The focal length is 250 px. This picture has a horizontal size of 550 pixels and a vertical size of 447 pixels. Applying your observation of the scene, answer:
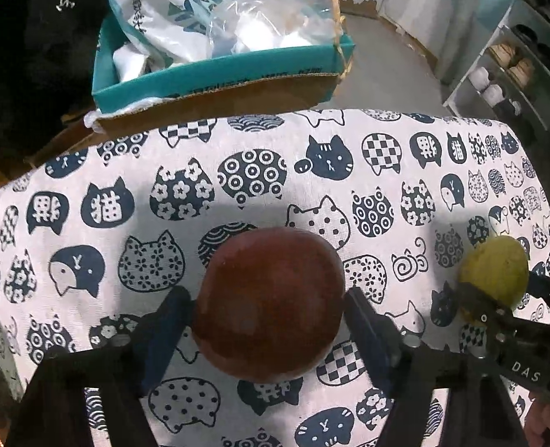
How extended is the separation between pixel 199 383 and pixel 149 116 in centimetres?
28.4

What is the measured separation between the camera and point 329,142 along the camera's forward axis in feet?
0.55

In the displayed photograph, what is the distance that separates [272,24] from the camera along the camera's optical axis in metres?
0.26

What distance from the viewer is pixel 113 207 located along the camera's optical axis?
13.6 cm

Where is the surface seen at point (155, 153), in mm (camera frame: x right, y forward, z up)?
(-77, 146, 45)

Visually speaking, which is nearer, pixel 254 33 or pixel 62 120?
pixel 254 33

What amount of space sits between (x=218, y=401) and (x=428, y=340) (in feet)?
0.50

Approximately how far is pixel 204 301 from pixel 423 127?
22.4 cm

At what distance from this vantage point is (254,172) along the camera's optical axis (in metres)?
0.15

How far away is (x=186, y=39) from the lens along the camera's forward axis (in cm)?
25.2

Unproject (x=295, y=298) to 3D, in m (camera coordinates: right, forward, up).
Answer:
(0.008, 0.093, -0.028)

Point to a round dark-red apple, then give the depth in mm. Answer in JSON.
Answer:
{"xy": [269, 302], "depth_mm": 90}

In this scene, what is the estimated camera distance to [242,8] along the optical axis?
239 mm

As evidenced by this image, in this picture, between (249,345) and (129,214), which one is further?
(129,214)

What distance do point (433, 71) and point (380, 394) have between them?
150.1cm

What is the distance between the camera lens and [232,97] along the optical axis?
28.9 centimetres

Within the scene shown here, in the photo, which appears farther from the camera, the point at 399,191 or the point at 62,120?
the point at 62,120

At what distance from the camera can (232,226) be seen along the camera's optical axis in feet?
0.49
